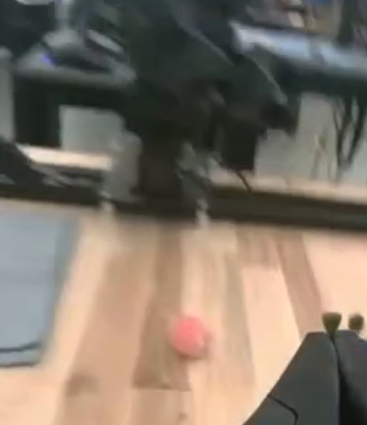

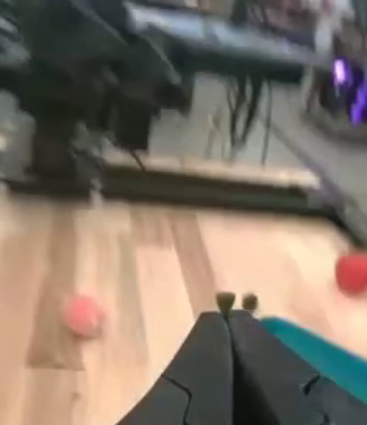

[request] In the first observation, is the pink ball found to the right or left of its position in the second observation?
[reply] right
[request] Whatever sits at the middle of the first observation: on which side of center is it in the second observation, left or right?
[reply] left
